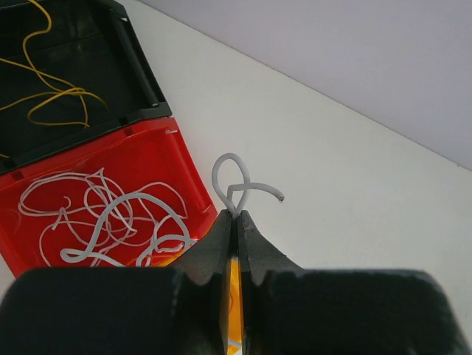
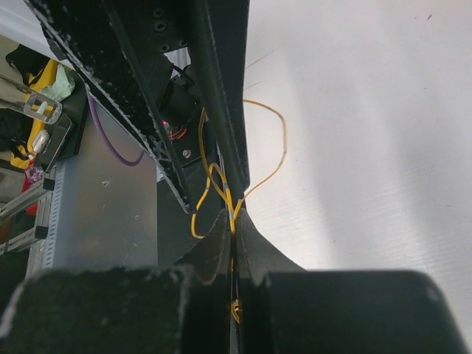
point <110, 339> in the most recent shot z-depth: 2.9 centimetres.
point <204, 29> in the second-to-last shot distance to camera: 34.9 centimetres.
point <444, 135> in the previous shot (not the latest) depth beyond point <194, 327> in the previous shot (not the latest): 41.6 centimetres.
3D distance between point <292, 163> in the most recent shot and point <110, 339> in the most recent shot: 34.6 centimetres.
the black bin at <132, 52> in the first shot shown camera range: 28.6 centimetres.
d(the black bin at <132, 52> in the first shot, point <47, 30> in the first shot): 7.2 centimetres.
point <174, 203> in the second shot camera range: 45.3 centimetres.
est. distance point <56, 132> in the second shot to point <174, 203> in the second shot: 47.7 centimetres.
